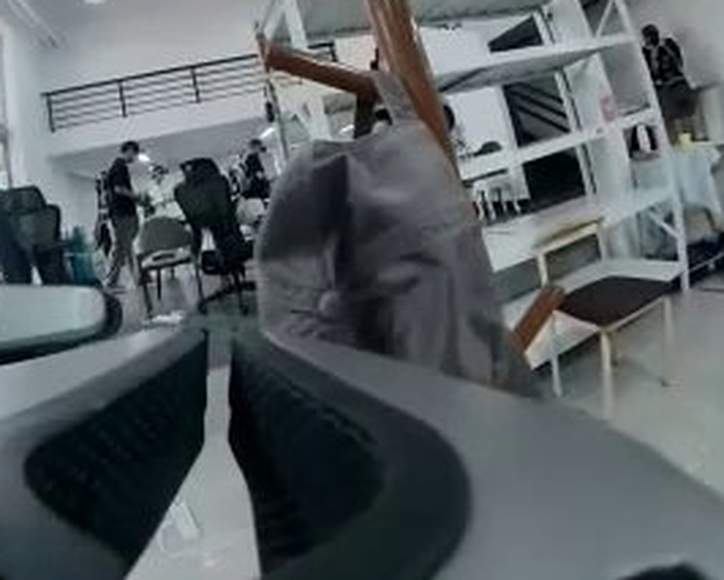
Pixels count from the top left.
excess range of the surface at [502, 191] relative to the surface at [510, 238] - 2.56 metres
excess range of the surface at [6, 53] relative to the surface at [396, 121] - 3.85 metres
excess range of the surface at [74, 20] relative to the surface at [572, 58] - 2.10 metres
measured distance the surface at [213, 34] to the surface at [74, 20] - 2.31 metres
